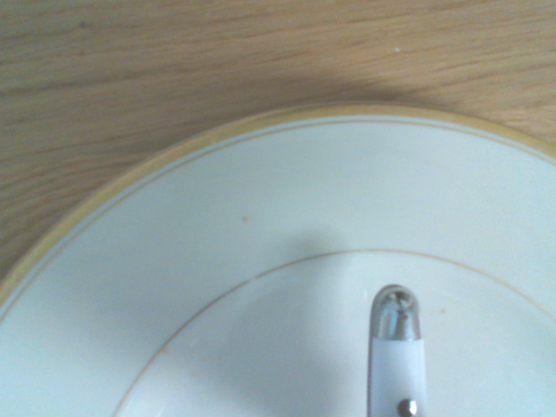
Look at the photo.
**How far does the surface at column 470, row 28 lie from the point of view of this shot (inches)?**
7.1 inches

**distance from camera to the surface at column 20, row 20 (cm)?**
16.2 centimetres

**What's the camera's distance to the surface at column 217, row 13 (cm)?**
17.0 centimetres

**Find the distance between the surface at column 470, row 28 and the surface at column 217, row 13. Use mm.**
84 millimetres

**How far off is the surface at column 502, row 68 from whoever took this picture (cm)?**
18.0 centimetres

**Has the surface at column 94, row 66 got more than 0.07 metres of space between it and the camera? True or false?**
True

